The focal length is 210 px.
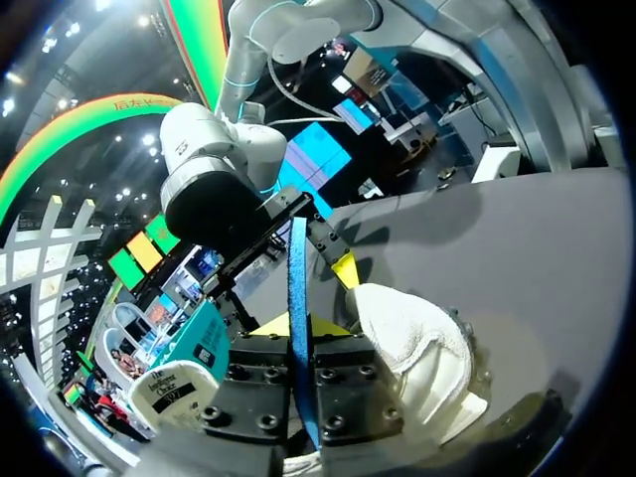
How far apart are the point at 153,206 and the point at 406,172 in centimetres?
614.4

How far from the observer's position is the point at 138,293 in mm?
4227

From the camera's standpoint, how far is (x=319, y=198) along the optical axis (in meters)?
2.28

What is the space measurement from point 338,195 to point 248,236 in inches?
90.74

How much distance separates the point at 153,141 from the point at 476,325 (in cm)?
579.8

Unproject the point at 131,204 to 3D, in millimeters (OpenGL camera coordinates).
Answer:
(-5077, 956, -4287)

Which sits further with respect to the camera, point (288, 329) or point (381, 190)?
point (381, 190)

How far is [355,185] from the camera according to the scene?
244.7 centimetres

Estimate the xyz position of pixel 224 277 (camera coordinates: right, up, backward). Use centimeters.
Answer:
(-8.1, -3.7, -18.3)

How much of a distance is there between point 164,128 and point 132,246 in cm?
637.0

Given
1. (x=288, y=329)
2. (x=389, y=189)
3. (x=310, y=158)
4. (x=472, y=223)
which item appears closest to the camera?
(x=288, y=329)

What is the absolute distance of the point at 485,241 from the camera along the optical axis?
0.587ft

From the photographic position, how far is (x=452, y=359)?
0.07 m

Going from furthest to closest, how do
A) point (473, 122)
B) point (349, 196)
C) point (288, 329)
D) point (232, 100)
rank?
point (349, 196) > point (473, 122) > point (232, 100) > point (288, 329)

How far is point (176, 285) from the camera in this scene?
4923 mm

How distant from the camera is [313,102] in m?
2.23

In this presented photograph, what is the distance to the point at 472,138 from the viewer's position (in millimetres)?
734

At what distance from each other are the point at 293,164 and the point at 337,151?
536 millimetres

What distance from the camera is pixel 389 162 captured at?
9.586ft

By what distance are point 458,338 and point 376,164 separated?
281.3 cm

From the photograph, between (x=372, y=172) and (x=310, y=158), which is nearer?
(x=310, y=158)

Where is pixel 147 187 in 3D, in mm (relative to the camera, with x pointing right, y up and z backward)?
(-4501, 1396, -4385)
